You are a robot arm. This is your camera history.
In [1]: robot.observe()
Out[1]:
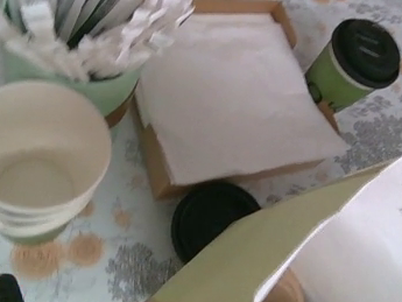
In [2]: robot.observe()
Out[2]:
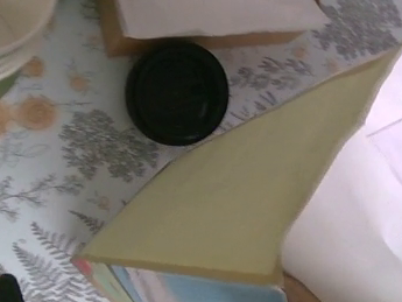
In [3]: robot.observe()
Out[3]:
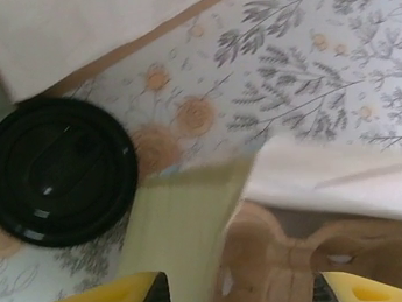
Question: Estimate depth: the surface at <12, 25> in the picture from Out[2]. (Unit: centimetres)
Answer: 32.6cm

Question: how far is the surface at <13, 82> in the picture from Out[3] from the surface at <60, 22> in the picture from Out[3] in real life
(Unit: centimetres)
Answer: 4.5cm

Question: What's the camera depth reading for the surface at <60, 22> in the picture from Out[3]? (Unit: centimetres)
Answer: 26.7cm

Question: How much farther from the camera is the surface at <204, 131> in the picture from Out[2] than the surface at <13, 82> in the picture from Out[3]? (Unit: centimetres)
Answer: 15.4cm

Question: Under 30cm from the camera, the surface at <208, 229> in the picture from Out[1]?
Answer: no

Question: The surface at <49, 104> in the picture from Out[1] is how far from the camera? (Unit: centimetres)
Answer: 31.2cm

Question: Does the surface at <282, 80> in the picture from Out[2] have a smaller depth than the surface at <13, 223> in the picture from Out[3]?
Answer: no

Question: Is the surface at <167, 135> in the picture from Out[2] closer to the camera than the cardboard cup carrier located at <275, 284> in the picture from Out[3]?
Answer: no

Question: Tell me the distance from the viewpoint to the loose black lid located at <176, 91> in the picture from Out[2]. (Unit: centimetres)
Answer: 40.4cm

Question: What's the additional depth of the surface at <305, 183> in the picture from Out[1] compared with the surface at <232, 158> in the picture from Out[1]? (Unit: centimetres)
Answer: 8.6cm

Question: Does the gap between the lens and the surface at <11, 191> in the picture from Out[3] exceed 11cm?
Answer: yes

